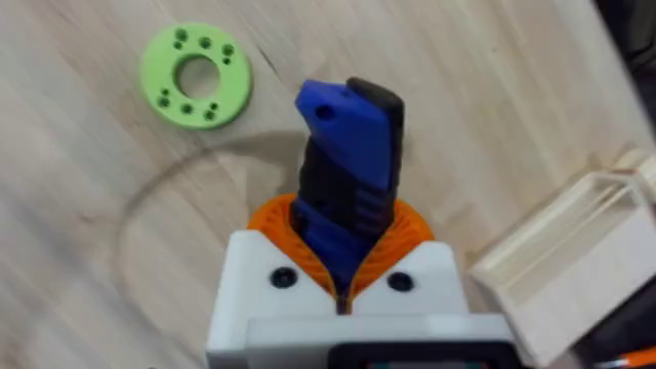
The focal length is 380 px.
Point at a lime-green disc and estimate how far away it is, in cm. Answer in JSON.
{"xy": [192, 40], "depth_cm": 30.8}
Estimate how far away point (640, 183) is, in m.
0.40
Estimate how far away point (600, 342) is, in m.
0.40
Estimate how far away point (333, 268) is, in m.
0.16
